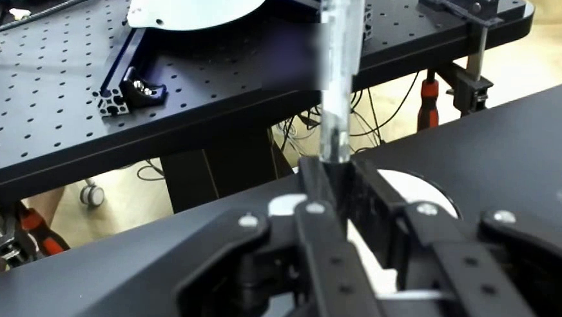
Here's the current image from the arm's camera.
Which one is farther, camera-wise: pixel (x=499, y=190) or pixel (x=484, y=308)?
pixel (x=499, y=190)
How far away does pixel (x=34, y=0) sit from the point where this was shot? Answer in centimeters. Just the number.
72.2
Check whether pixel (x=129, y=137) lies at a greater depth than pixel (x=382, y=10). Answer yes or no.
No.
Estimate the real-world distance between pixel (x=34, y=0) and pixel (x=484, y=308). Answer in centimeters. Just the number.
81.5
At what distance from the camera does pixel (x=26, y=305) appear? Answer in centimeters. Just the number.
38.0
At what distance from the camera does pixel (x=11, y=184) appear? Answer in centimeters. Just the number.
41.8
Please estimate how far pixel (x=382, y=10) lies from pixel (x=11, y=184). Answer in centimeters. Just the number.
42.3
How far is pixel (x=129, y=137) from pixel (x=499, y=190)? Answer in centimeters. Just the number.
32.4
